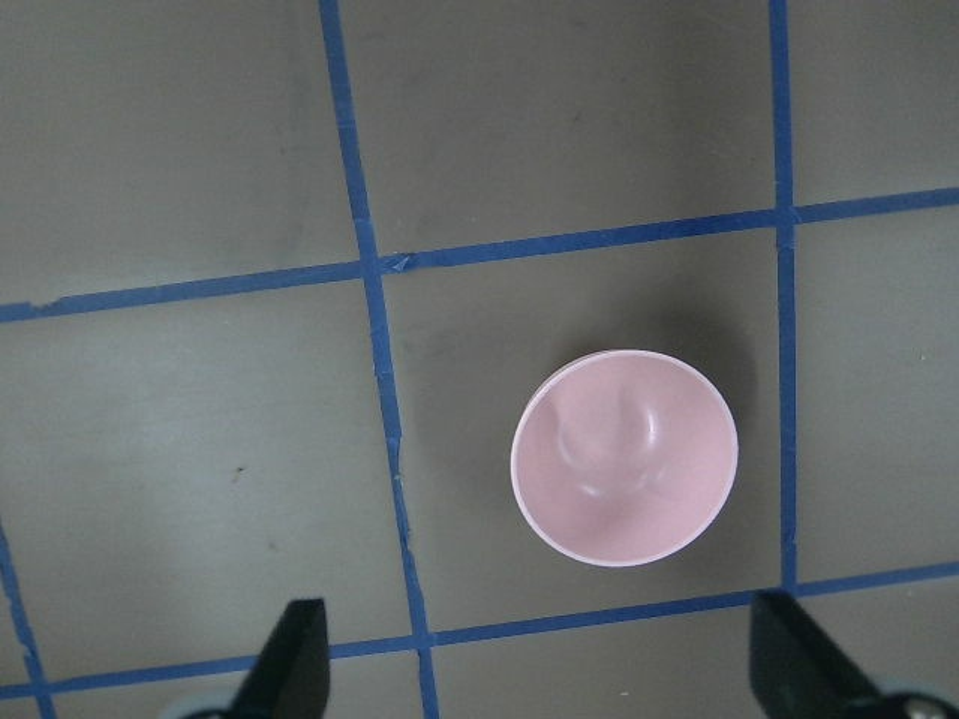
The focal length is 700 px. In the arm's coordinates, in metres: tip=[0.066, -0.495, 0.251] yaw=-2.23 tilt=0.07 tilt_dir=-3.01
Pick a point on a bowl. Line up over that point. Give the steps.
Bowl: at (624, 456)
Where the gripper would land: (485, 395)
Offset right in the picture ≈ 0.082 m
Offset up in the picture ≈ -0.039 m
Picture right, in the arm's axes = (cos(yaw), sin(yaw)) = (cos(-2.23), sin(-2.23)) = (-0.612, -0.790)
Picture up, in the arm's axes = (-sin(yaw), cos(yaw)) = (0.790, -0.612)
Move = offset right * picture right + offset up * picture up = 0.082 * (-0.612, -0.790) + (-0.039) * (0.790, -0.612) = (-0.081, -0.041) m
Goal = tip + move = (0.066, -0.495) + (-0.081, -0.041) = (-0.015, -0.536) m
Length of the move = sqrt((-0.081)^2 + (-0.041)^2) = 0.091 m
Lined up before the move (within 0.02 m)? 0.091 >= 0.02, so no
